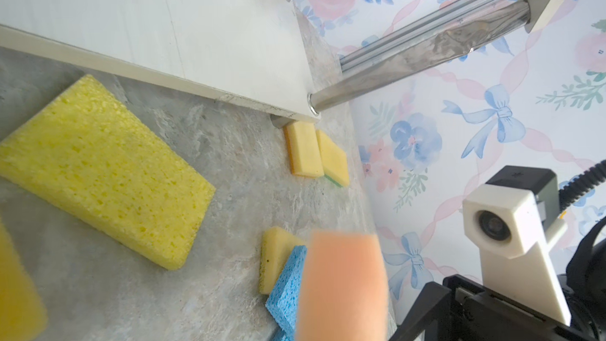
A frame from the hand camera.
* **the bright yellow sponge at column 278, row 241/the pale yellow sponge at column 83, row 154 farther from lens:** the bright yellow sponge
